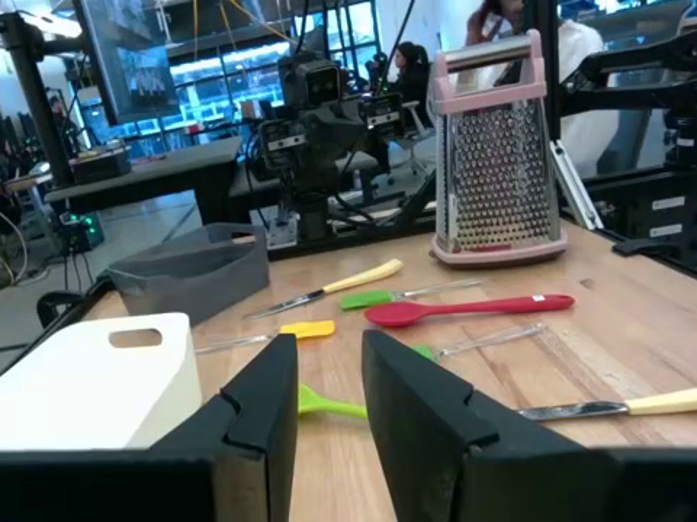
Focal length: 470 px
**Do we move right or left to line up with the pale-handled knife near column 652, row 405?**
Right.

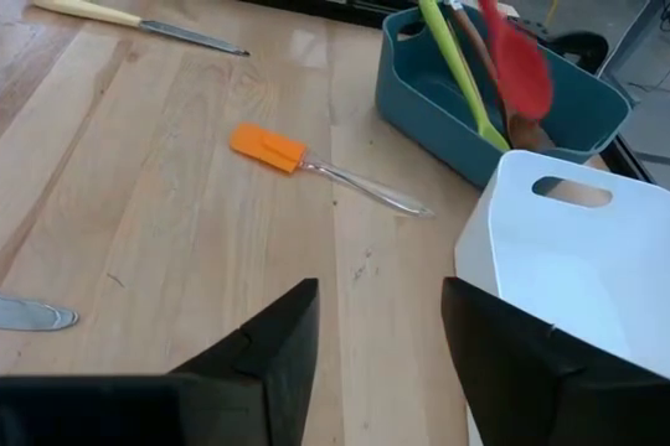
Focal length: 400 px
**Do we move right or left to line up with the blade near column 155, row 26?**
Left.

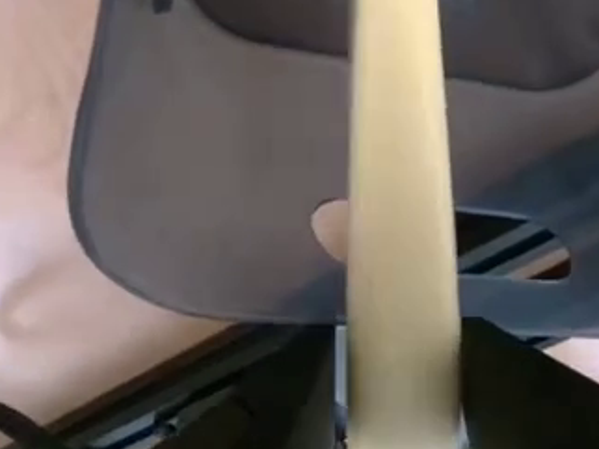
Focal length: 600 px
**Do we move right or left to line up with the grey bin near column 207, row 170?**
Left.

